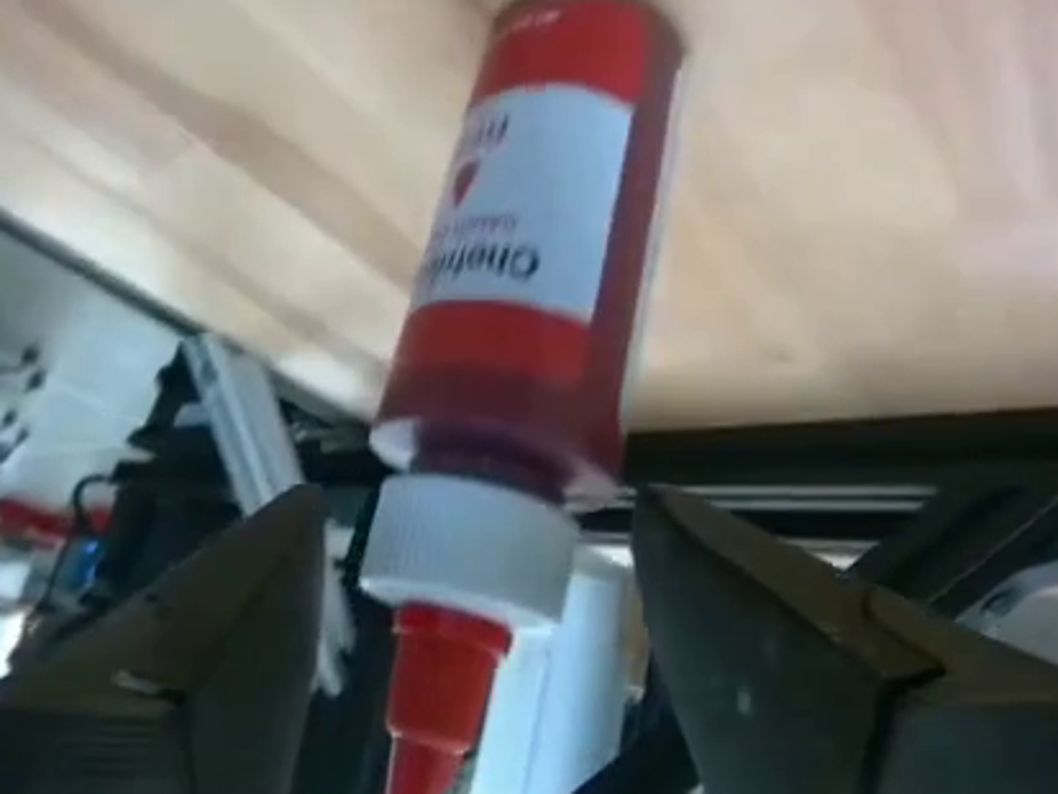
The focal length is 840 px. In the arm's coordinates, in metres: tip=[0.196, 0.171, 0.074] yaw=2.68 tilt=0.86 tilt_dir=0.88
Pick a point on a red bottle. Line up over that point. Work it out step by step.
Red bottle: at (518, 316)
Going straight down, the gripper lands at: (500, 534)
Gap right in the image ~ -0.005 m (as if seen from straight overhead; perspective puts the point's pixel right of the landing spot)
Gap up in the image ~ 0.013 m
Image right, in the arm's axes = (cos(yaw), sin(yaw)) = (cos(2.68), sin(2.68)) = (-0.895, 0.445)
Image up, in the arm's axes = (-sin(yaw), cos(yaw)) = (-0.445, -0.895)
Move = gap right * image right + gap up * image up = -0.005 * (-0.895, 0.445) + 0.013 * (-0.445, -0.895) = (-0.001, -0.014) m
Target = tip + move = (0.196, 0.171) + (-0.001, -0.014) = (0.195, 0.157) m
Distance to move = sqrt((-0.001)**2 + (-0.014)**2) = 0.014 m
Lined up before the move (within 0.02 m)? 0.014 < 0.02, so yes
